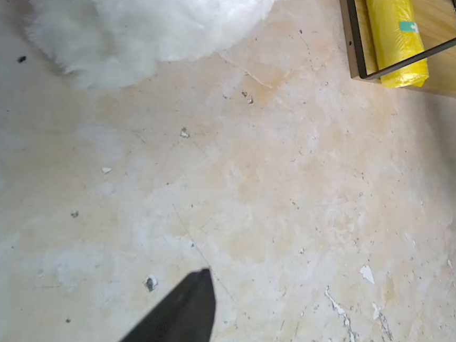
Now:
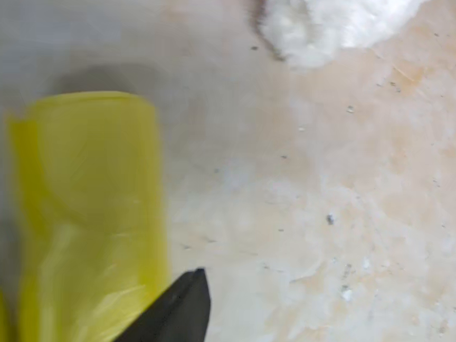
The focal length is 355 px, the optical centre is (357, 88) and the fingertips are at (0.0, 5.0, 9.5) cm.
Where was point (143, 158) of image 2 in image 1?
out of view
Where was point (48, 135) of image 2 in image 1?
out of view
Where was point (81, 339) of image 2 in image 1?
out of view
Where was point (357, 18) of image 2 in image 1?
[177, 26]
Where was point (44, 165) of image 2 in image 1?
out of view
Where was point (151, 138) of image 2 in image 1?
out of view
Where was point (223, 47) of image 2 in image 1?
out of view
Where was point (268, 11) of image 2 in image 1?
[38, 8]
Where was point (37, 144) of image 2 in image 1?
out of view
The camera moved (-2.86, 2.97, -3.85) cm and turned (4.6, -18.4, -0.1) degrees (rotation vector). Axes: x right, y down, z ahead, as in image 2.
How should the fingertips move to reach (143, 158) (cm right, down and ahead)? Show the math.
In image 1: out of view, so can't triangulate
Depth ≈ 17.4 cm
Right of the camera ≈ -10.5 cm
Down from the camera ≈ 3.2 cm
From the fingertips = (right, down, depth) - fingertips = (-10.5, 3.2, 17.4) - (0.0, 5.0, 9.5) = (-10.5, -1.8, 7.9) cm
Would closing now pinch that exact spot? no
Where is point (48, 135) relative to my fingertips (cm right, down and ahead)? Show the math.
In image 1: out of view, so can't triangulate
Depth ≈ 15.0 cm
Right of the camera = (x - centre x) * depth / focal length = (48 - 357) * 15.0 / 355 = -13.1 cm
Down from the camera = (y - centre y) * depth / focal length = (135 - 88) * 15.0 / 355 = 2.0 cm
From the fingertips = (right, down, depth) - fingertips = (-13.1, 2.0, 15.0) - (0.0, 5.0, 9.5) = (-13.1, -3.0, 5.5) cm
Would closing now pinch that exact spot? no
